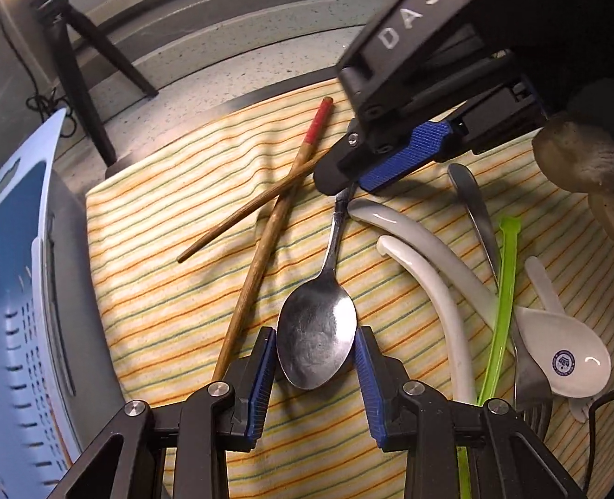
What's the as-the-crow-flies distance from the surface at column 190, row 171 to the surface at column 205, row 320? 92 mm.
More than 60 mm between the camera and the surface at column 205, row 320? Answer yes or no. Yes.
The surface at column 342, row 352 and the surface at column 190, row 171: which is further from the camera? The surface at column 190, row 171.
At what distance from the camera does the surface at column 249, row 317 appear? 126 mm.
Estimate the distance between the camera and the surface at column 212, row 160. 162 mm.
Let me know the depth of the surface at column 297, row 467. 98 mm.
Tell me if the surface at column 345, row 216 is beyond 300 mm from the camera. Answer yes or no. No.
